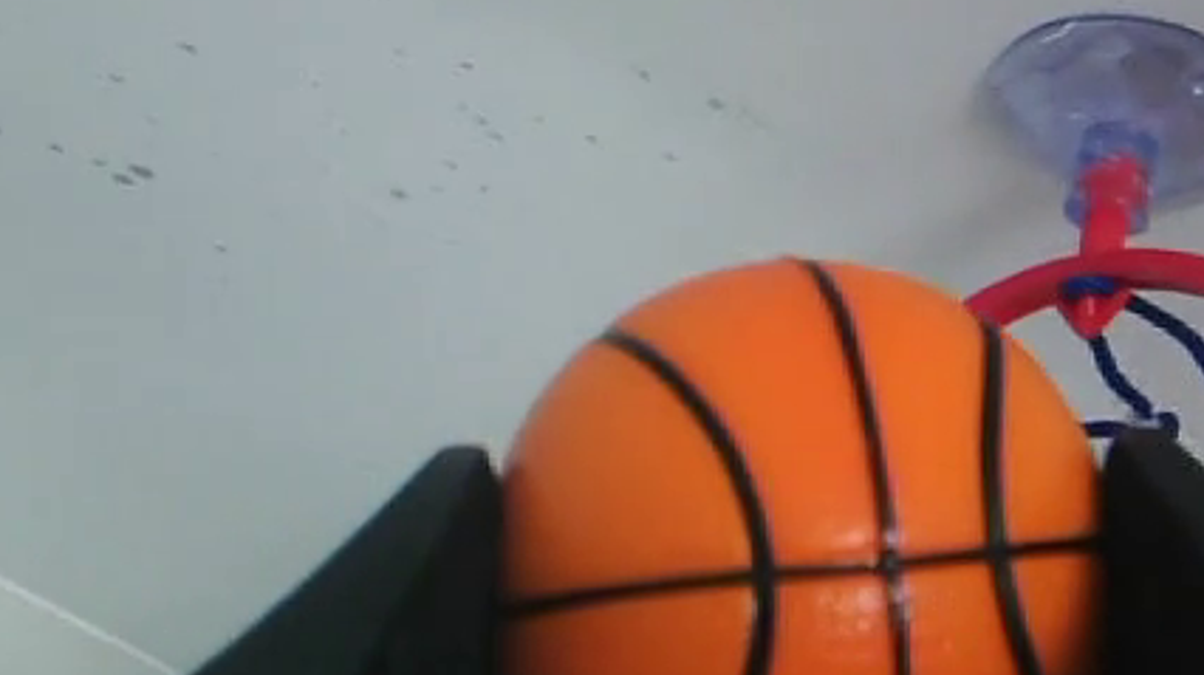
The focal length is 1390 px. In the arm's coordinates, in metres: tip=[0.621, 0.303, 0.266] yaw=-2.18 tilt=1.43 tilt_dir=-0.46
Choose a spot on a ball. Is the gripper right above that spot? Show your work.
Ball: pixel (798, 580)
Going straight down, the gripper lands at: (787, 539)
Offset right in the image ≈ 0.011 m
Offset up in the image ≈ -0.018 m
Image right, in the arm's axes = (cos(yaw), sin(yaw)) = (cos(-2.18), sin(-2.18)) = (-0.572, -0.820)
Image up, in the arm's axes = (-sin(yaw), cos(yaw)) = (0.820, -0.572)
Move = offset right × image right + offset up × image up = 0.011 × (-0.572, -0.820) + (-0.018) × (0.820, -0.572) = (-0.021, 0.001) m
New position = tip + move = (0.621, 0.303) + (-0.021, 0.001) = (0.600, 0.304) m
Distance to move = √((-0.021)² + 0.001²) = 0.021 m
Lined up (within 0.02 m)? 0.021 ≥ 0.02, so no
